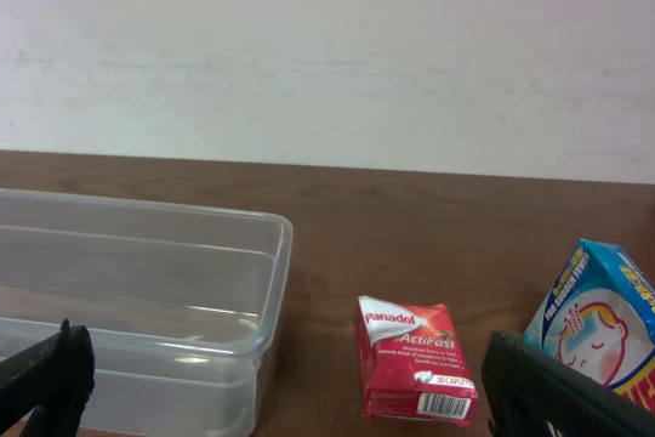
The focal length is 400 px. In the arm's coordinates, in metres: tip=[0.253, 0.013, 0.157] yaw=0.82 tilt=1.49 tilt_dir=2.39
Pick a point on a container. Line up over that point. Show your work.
Container: at (160, 273)
Spot straight below the gripper: below the picture
Error right in the picture ~ -0.108 m
Error up in the picture ~ 0.198 m
Picture right, in the arm's axes = (cos(yaw), sin(yaw)) = (cos(0.82), sin(0.82)) = (0.682, 0.731)
Picture up, in the arm's axes = (-sin(yaw), cos(yaw)) = (-0.731, 0.682)
Move = error right * picture right + error up * picture up = -0.108 * (0.682, 0.731) + 0.198 * (-0.731, 0.682) = (-0.218, 0.056) m
Target = tip + move = (0.253, 0.013) + (-0.218, 0.056) = (0.035, 0.069) m
Length of the move = sqrt((-0.218)**2 + 0.056**2) = 0.225 m
Lined up before the move (within 0.02 m)? 0.225 >= 0.02, so no
